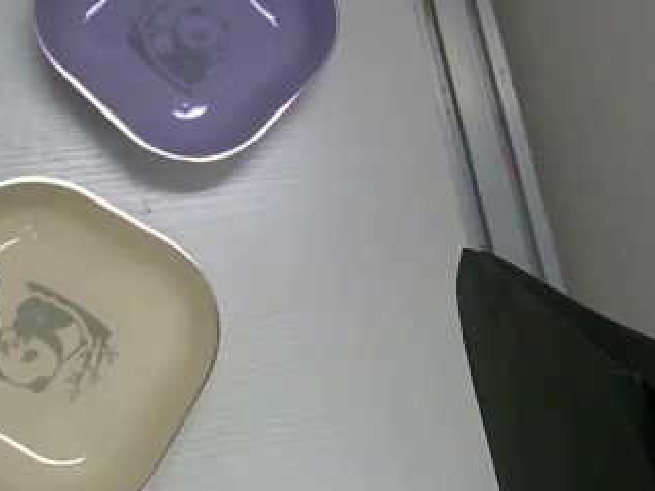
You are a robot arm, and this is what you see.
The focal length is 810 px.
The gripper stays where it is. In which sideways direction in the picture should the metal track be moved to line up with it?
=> left
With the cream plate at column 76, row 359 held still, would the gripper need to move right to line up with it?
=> no
